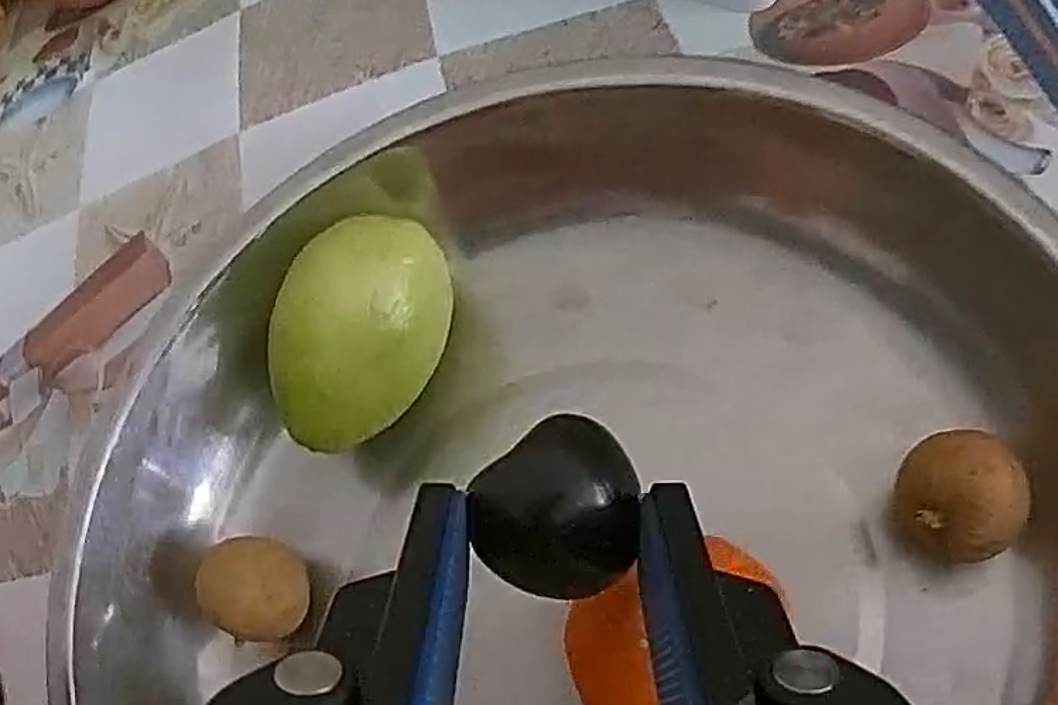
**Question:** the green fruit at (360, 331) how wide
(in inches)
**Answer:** 1.5 inches

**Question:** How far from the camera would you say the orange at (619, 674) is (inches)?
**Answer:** 5.2 inches

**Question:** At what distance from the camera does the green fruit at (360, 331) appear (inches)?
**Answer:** 6.9 inches

